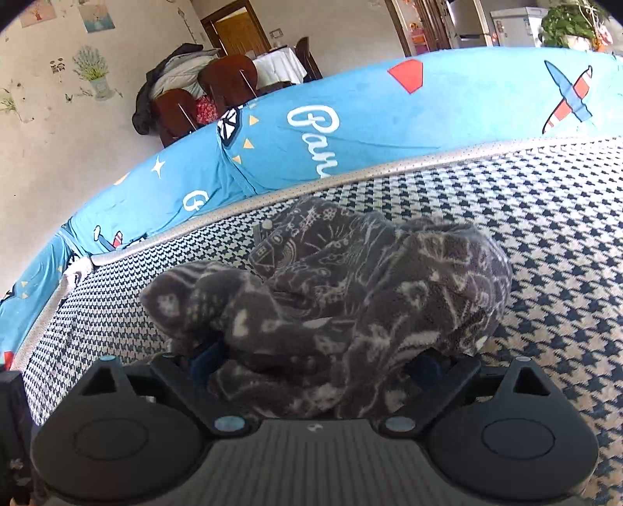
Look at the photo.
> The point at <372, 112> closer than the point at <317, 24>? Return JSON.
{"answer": true}
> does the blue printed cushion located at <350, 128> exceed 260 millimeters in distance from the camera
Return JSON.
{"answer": true}
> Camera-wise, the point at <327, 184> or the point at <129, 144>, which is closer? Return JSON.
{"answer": "point at <327, 184>"}
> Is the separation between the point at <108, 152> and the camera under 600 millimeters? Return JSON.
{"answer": false}
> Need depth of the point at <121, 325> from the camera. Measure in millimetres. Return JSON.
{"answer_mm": 425}
